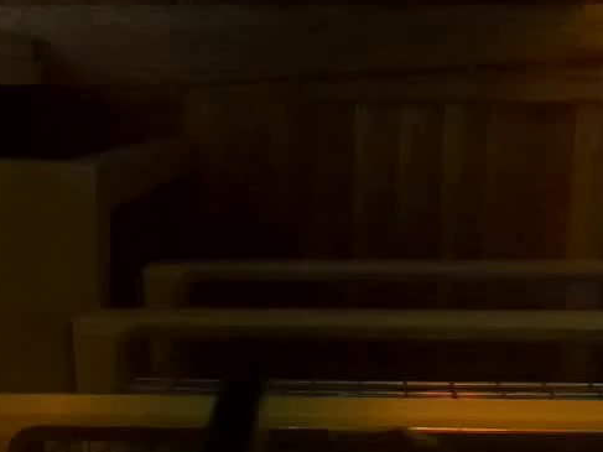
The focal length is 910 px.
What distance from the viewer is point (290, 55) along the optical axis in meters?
1.38

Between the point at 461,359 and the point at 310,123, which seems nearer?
the point at 461,359

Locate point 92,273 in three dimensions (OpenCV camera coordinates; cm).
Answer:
(-21.6, 5.0, 94.9)

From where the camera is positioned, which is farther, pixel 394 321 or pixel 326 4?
pixel 326 4

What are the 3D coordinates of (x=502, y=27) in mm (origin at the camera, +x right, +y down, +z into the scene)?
(294, -288, 1354)

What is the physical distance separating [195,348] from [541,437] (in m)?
0.35

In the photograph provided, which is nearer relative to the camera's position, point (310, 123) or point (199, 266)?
point (199, 266)

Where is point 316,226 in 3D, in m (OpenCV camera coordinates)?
(0.024, 0.001, 1.422)

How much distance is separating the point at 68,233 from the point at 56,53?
557 mm

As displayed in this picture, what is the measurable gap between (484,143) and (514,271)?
371 millimetres

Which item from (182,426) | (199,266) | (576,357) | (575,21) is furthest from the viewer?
(575,21)

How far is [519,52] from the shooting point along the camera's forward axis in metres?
1.36

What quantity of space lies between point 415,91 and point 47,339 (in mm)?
683

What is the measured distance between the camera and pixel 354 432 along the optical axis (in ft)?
1.96

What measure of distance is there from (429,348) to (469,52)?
2.182 ft

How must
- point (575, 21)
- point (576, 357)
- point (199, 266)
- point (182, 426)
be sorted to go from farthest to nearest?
point (575, 21)
point (199, 266)
point (576, 357)
point (182, 426)

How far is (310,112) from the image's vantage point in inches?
54.89

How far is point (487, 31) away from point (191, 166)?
48.7cm

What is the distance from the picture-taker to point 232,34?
1.39 metres

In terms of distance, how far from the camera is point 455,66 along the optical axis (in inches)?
53.87

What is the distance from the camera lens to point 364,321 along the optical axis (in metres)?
0.82

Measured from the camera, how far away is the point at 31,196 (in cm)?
94.3

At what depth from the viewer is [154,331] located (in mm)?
823
